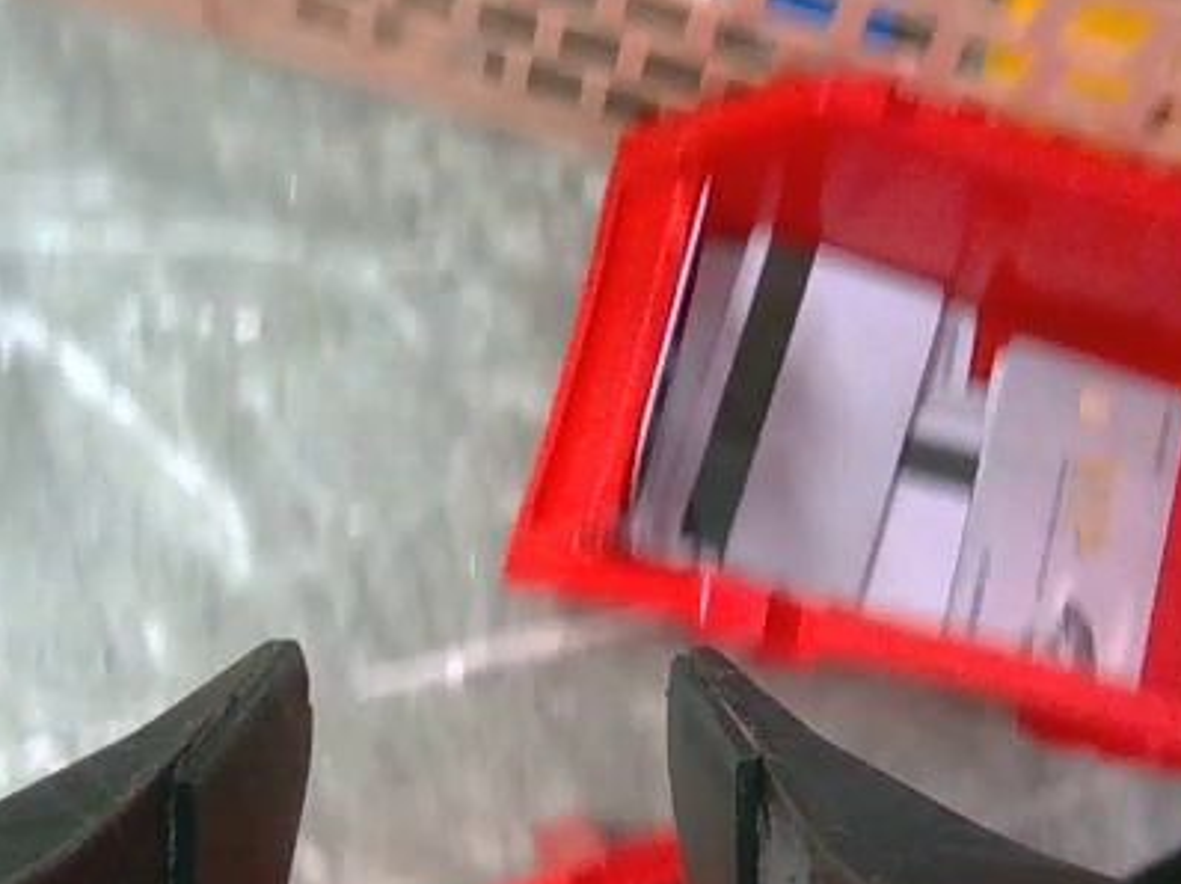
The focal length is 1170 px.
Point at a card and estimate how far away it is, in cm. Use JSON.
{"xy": [1075, 499], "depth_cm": 30.7}
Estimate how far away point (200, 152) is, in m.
0.319
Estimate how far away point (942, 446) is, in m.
0.307
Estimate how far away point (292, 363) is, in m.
0.312
